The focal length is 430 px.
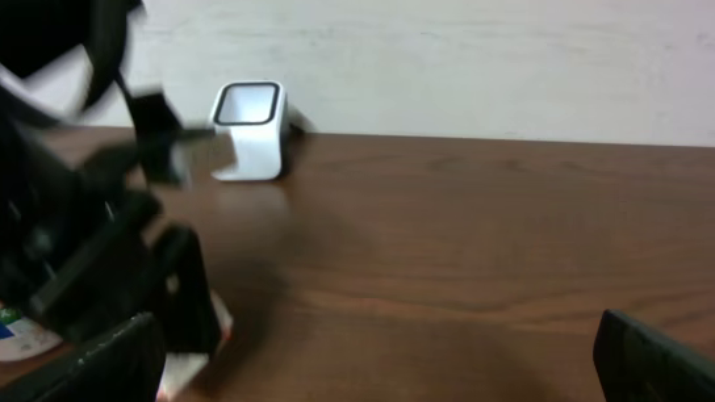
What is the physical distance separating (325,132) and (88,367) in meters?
0.57

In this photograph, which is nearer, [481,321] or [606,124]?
[481,321]

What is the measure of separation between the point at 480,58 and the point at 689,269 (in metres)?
0.33

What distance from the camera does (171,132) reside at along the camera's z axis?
0.25 m

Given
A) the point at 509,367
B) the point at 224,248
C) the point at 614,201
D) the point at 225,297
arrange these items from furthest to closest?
the point at 614,201 > the point at 224,248 > the point at 225,297 > the point at 509,367

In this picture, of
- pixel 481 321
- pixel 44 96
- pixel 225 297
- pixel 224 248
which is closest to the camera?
pixel 481 321

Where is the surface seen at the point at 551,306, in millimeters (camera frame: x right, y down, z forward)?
(150, 82, 324)

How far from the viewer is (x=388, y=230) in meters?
0.42

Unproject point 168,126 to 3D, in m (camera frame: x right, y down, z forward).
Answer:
(-0.110, -0.044, 0.253)

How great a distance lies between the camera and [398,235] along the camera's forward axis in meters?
0.41

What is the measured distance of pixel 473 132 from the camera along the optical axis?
58.7 centimetres

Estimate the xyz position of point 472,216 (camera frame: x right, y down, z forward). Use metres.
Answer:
(0.118, 0.015, 0.433)

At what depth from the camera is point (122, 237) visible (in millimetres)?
190

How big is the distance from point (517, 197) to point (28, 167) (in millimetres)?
419

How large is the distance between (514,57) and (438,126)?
132mm

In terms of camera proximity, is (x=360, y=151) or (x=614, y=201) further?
(x=360, y=151)

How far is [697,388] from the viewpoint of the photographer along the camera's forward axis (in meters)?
0.07

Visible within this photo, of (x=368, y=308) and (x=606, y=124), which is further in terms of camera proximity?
(x=606, y=124)

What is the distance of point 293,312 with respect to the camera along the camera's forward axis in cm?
33.3

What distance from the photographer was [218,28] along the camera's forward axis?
1.882 feet

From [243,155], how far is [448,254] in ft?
0.84

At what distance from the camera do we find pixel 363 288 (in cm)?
35.1

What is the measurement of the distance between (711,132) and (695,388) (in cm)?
63.3
